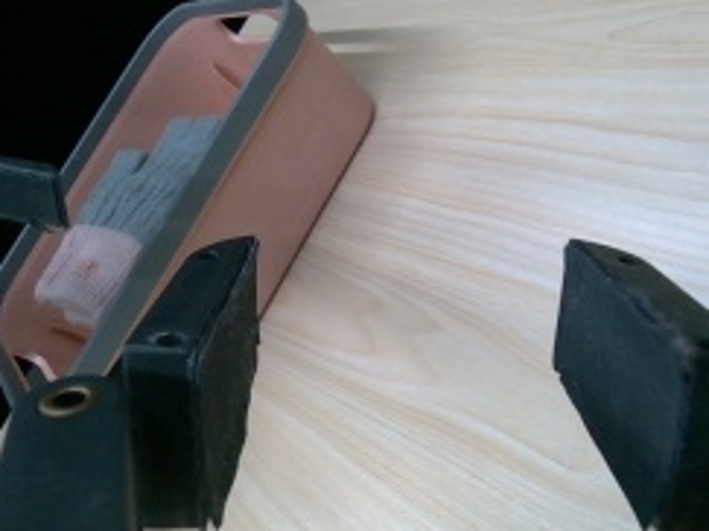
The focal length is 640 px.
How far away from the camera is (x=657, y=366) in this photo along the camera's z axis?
75 millimetres

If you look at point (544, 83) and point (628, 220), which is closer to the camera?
point (628, 220)

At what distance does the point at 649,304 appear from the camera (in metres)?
0.08

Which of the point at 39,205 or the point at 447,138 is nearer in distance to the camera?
the point at 39,205

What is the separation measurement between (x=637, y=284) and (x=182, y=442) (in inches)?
2.38

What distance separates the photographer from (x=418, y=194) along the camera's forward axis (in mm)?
337

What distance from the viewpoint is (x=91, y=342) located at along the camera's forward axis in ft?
1.00

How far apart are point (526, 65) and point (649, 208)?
11.5 cm

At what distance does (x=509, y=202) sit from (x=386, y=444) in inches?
4.86

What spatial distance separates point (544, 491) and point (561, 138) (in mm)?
154

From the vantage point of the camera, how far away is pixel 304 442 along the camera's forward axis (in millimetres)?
314

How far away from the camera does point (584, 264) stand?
9.4 cm

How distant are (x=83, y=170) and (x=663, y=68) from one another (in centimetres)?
38.2

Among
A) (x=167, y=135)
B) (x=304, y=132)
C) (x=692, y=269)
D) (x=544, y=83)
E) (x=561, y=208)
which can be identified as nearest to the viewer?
(x=692, y=269)

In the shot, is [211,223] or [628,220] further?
[211,223]

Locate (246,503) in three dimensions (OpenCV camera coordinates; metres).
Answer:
(-0.054, 0.119, 0.323)

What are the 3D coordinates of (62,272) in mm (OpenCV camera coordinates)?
(-177, 4, 380)

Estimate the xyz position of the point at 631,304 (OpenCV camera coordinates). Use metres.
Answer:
(0.035, 0.005, 0.081)

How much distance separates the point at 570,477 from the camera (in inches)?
8.89

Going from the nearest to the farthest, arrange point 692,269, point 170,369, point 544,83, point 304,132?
point 170,369, point 692,269, point 544,83, point 304,132

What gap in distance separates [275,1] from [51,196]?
182 mm

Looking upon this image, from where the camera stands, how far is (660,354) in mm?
74

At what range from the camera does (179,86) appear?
48.1 cm
